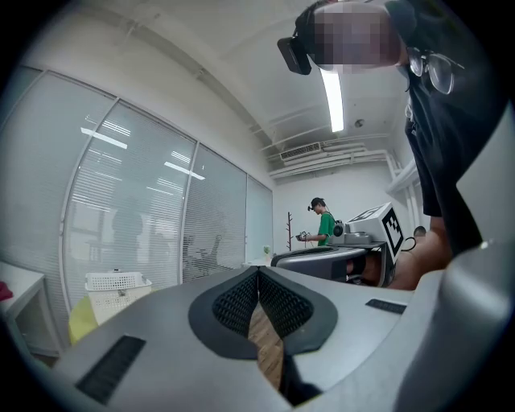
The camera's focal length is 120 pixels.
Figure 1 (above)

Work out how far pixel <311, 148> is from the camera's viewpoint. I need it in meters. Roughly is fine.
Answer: Around 2.2 m
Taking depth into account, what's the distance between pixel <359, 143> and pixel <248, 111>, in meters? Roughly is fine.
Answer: Around 2.3 m
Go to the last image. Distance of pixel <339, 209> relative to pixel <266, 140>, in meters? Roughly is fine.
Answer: Around 2.4 m
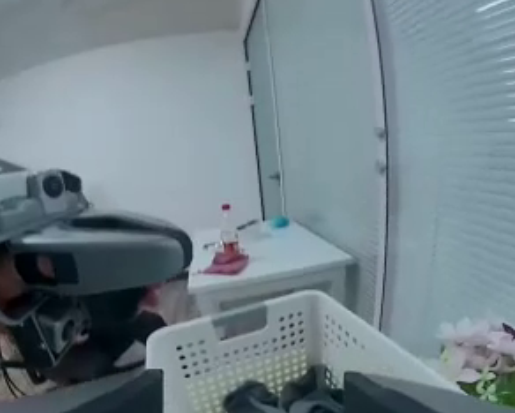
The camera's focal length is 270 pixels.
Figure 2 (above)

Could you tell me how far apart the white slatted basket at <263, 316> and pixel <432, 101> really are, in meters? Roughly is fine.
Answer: Around 0.6 m
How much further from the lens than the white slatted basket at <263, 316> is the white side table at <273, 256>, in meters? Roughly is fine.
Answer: Around 0.7 m
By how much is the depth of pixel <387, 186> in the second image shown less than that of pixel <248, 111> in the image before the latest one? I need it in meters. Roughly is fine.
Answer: 1.2 m
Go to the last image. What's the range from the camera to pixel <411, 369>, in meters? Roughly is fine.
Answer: Around 0.2 m
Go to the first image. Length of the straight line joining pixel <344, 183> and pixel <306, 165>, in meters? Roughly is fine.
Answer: Around 1.0 m
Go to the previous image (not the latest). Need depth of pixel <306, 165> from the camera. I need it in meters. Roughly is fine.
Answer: Around 2.6 m
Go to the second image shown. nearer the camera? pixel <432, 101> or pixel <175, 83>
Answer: Pixel <432, 101>
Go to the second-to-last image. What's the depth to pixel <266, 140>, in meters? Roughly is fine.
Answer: Around 2.8 m
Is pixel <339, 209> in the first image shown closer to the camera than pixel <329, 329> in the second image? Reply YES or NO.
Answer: NO
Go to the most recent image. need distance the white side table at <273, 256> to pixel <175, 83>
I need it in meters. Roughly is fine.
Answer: Around 2.1 m
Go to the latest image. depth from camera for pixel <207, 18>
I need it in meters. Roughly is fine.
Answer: Around 2.4 m
